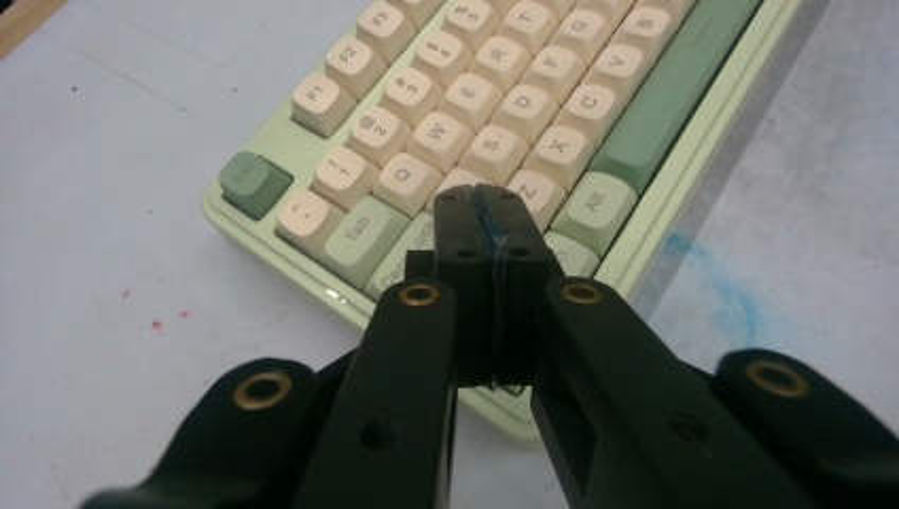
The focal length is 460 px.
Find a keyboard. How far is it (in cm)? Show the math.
Position in the image: (560, 100)
Edges: (225, 164), (707, 164)
Size in the image = 707 - 225 = 482 px
Real size ≈ 15.6 cm
Distance from the camera = focal length × real size / size in the image = 460 × 15.6 / 482 = 14.9 cm
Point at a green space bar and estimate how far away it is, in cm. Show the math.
Position in the image: (628, 158)
Edges: (654, 72), (699, 101)
Size in the image = √((699 - 654)² + (101 - 72)²) = 54 px
Real size ≈ 1.7 cm
Distance from the camera = focal length × real size / size in the image = 460 × 1.7 / 54 = 14.5 cm
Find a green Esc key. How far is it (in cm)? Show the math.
Position in the image: (253, 183)
Edges: (235, 204), (267, 161)
Size in the image = √((267 - 235)² + (204 - 161)²) = 54 px
Real size ≈ 1.8 cm
Distance from the camera = focal length × real size / size in the image = 460 × 1.8 / 54 = 15.3 cm
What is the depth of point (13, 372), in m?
0.186
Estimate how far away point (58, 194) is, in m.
0.224
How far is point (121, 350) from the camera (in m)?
0.181
